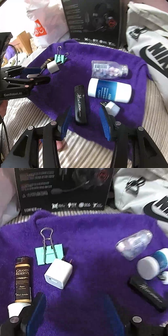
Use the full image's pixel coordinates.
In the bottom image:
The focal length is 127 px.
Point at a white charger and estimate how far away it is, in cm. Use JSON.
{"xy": [59, 273], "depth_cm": 15.4}
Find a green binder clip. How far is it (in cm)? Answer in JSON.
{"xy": [48, 252], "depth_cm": 18.3}
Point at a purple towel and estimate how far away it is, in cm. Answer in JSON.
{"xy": [94, 247], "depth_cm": 21.5}
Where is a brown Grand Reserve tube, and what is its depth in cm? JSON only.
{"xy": [23, 280], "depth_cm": 16.0}
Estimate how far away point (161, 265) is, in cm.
16.6
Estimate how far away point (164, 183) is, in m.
0.199
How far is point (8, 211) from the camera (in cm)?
22.8
